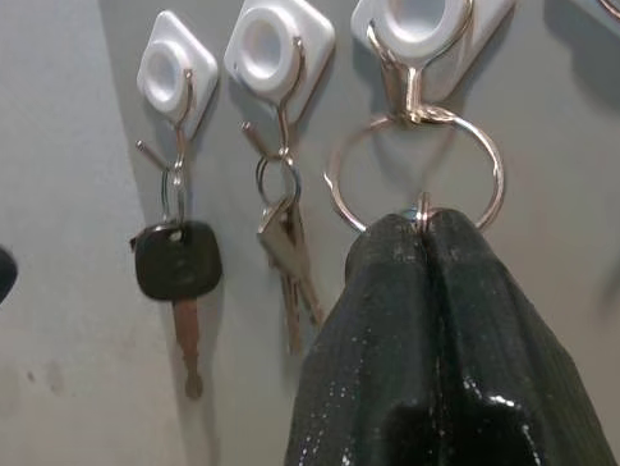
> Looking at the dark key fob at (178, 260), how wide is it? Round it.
Around 3 cm.
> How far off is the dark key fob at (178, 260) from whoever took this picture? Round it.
Around 21 cm.
